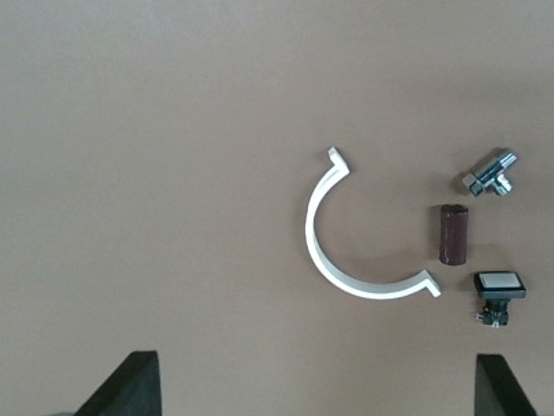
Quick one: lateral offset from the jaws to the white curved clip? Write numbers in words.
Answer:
right one inch
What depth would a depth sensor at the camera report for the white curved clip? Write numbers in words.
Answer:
twenty-four inches
